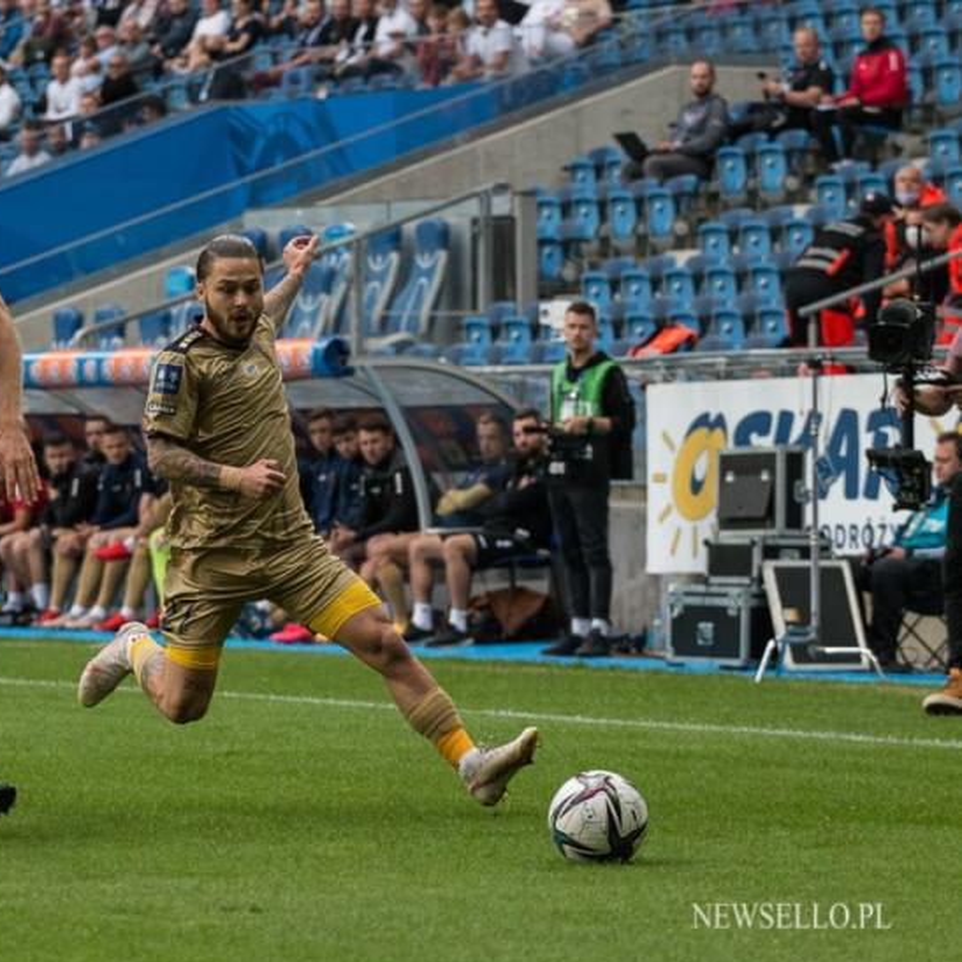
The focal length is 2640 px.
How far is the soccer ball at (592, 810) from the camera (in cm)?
759.0
